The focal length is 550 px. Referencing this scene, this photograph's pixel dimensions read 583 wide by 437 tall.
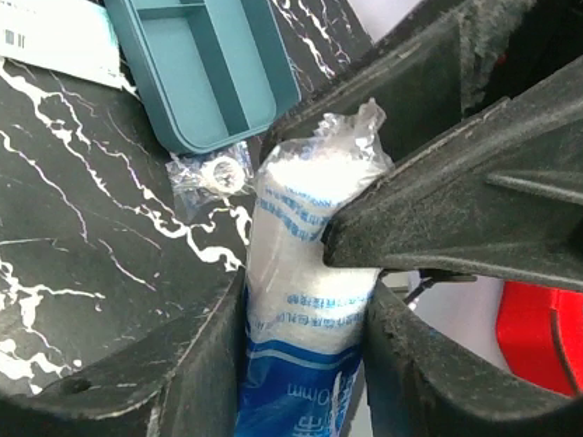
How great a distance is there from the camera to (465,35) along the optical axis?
127 millimetres

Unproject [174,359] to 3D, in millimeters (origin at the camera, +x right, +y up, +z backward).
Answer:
(-19, -22, -88)

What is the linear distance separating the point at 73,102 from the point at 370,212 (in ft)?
1.010

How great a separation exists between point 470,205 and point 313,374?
2.02 inches

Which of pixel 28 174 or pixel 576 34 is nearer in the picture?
pixel 576 34

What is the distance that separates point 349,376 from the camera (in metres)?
0.131

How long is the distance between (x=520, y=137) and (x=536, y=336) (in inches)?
30.97

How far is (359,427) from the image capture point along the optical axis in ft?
1.764

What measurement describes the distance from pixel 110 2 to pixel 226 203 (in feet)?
0.556

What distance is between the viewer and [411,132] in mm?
139

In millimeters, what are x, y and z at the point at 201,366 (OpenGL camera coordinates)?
(-15, -24, -91)

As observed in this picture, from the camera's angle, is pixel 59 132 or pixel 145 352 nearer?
pixel 145 352

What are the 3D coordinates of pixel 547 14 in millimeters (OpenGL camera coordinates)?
(66, 52, -138)

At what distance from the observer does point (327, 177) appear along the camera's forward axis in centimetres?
10.9

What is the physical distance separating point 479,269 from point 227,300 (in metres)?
0.057

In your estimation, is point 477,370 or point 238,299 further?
point 238,299

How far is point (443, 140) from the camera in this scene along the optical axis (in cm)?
10.6

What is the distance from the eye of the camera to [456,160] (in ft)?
0.336

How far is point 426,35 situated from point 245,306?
0.075 metres

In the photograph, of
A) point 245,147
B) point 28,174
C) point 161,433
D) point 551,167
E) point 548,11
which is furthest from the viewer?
point 245,147

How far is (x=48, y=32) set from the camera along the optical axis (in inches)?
13.63

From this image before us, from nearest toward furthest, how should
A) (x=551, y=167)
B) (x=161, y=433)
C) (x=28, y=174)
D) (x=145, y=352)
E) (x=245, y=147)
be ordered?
(x=161, y=433)
(x=145, y=352)
(x=551, y=167)
(x=28, y=174)
(x=245, y=147)

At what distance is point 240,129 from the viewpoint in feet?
1.480
